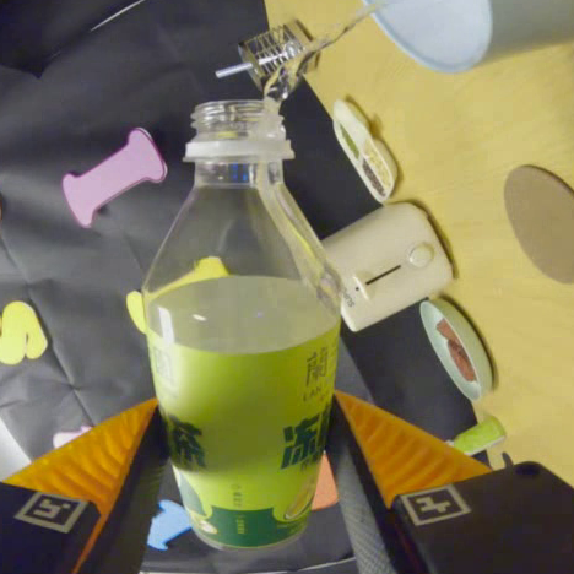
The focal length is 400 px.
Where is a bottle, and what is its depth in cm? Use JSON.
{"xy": [241, 292], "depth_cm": 9.9}
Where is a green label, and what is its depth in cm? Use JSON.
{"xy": [245, 402], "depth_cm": 9.8}
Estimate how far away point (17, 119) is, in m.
0.945
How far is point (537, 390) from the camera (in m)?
0.414
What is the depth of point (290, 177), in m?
0.795
